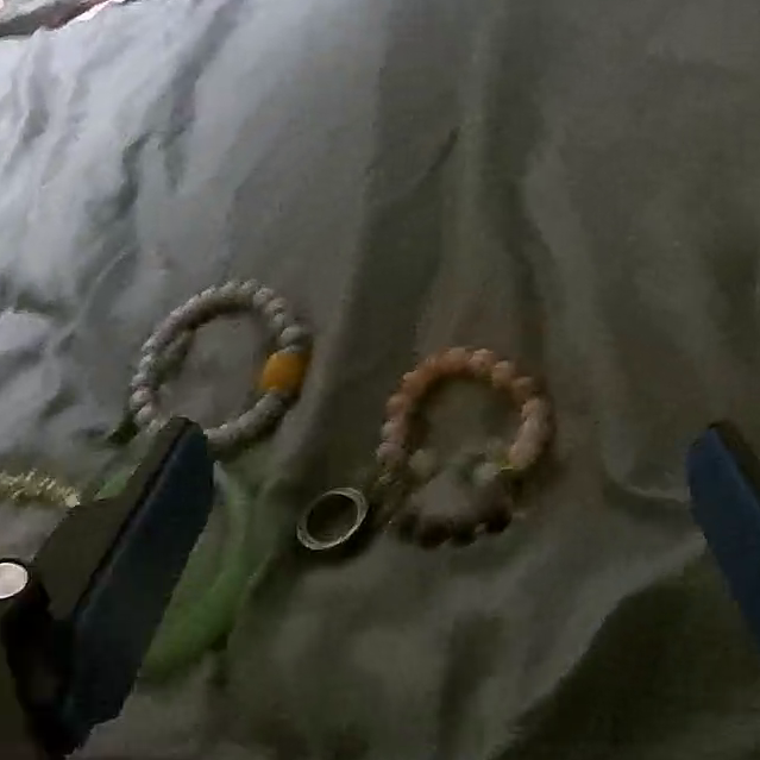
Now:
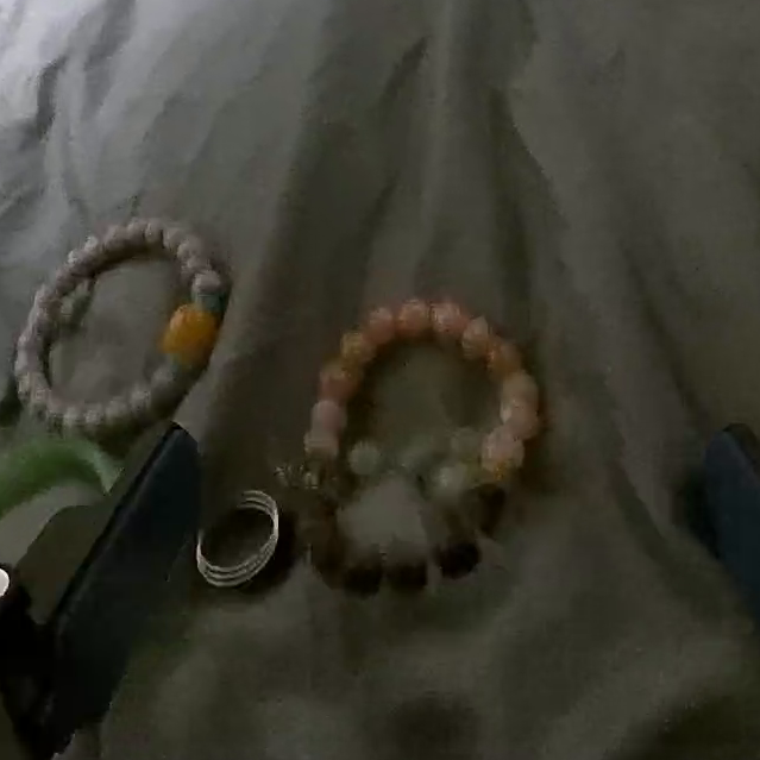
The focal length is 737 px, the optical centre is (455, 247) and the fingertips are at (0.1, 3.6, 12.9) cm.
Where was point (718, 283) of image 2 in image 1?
[676, 337]
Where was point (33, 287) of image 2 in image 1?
[142, 335]
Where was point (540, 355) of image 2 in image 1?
[549, 385]
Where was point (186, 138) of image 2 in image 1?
[264, 214]
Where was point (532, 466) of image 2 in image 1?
[544, 460]
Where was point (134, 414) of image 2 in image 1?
[237, 436]
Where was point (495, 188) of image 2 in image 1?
[515, 263]
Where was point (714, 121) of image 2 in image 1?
[681, 207]
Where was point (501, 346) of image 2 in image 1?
[521, 379]
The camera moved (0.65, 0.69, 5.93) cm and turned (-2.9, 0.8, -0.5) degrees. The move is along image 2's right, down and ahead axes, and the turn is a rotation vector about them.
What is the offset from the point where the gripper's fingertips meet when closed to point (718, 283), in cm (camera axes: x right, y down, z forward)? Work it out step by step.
Match in image 1: (676, 337)
Lens distortion: small
With the camera's turn undone = (676, 337) rotated by (2.9, -0.8, 0.5) degrees = (663, 301)
Shift in x = 663 − 718 = -55 px
Pixels from centre = 663 − 455 = 208 px
Depth = (focal length × move right − pixels from centre × move ahead) ÷ shift = (737 × 0.65 − 208 × 5.93) ÷ (-55) = (479.05 − 1233.44) ÷ (-55) = -754.39 ÷ (-55) = 13.7 cm
Right of the camera ≈ 5.1 cm
Down from the camera ≈ 0.7 cm
Offset = (right, down, depth) − fingertips = (5.1, 0.7, 13.7) − (0.1, 3.6, 12.9) = (5.0, -2.9, 0.8) cm
If I closed now, would that point be between the fingertips? no
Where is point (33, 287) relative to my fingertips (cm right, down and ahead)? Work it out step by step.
Match in image 1: (142, 335)
Lens distortion: too large to triangulate
Depth ≈ 19.5 cm
Right of the camera ≈ -12.7 cm
Down from the camera ≈ 1.2 cm
Offset = (right, down, depth) − fingertips = (-12.7, 1.2, 19.5) − (0.1, 3.6, 12.9) = (-12.8, -2.4, 6.6) cm
If I closed now, would that point be between the fingertips? no
